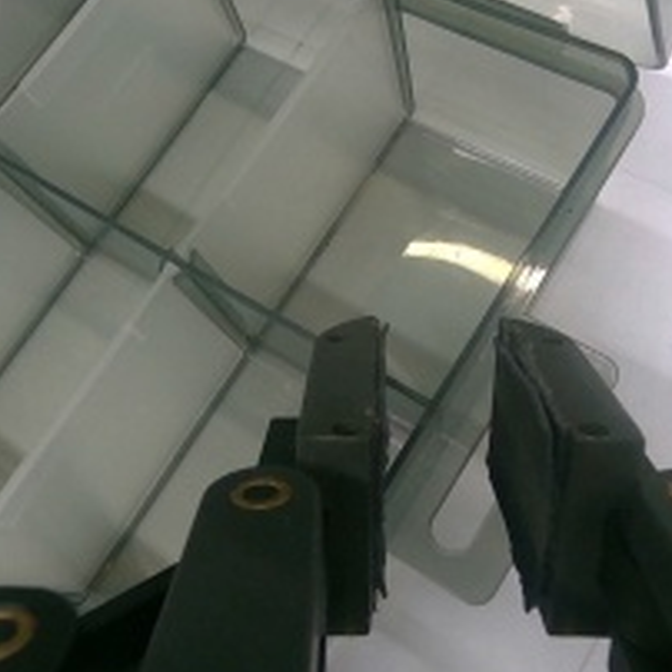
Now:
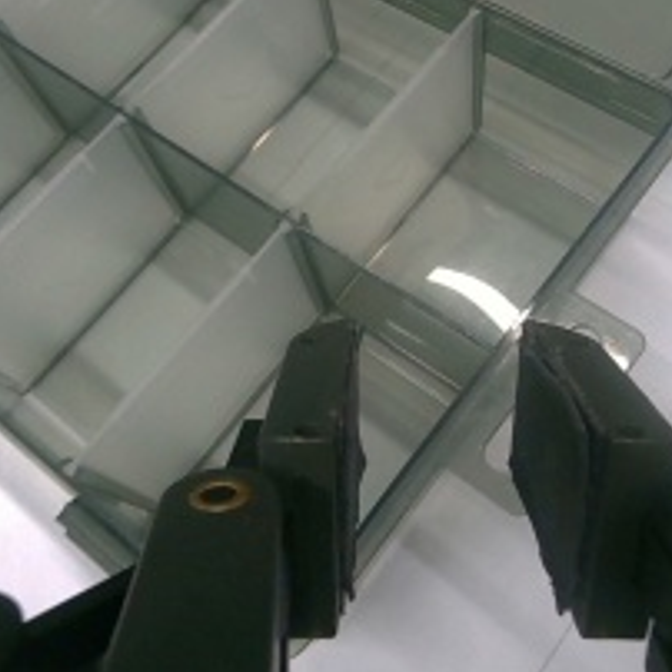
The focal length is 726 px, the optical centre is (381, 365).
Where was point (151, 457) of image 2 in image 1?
[55, 549]
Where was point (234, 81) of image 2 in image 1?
[119, 86]
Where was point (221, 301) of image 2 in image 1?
[104, 364]
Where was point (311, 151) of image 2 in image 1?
[225, 156]
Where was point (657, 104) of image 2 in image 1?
[612, 64]
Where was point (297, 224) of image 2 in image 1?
[186, 264]
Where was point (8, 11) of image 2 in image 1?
out of view
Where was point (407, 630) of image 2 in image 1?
out of view
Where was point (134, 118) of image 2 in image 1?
out of view
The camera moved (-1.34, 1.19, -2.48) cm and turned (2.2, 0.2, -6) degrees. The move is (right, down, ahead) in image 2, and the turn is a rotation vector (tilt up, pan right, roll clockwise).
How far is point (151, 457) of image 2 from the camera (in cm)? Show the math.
Match in image 1: (55, 549)
Lens distortion: small
With the camera's turn undone = (55, 549) rotated by (-2.2, -0.2, 6) degrees = (30, 543)
Parallax in x = 30 - 151 = -121 px
Pixels from centre = 30 - 381 = -351 px
Depth = (focal length * move right - pixels from centre * move ahead) / parallax = (726 * (-1.34) - (-351) * (-2.48)) / (-121) = (-972.84 - 870.48) / (-121) = -1843.32 / (-121) = 15.2 cm
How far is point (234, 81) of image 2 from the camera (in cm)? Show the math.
Match in image 1: (119, 86)
Lens distortion: small
With the camera's turn undone = (119, 86) rotated by (-2.2, -0.2, 6) degrees = (149, 92)
Parallax in x = 149 - 234 = -85 px
Pixels from centre = 149 - 381 = -232 px
Depth = (focal length * move right - pixels from centre * move ahead) / parallax = (726 * (-1.34) - (-232) * (-2.48)) / (-85) = (-972.84 - 575.36) / (-85) = -1548.2 / (-85) = 18.2 cm
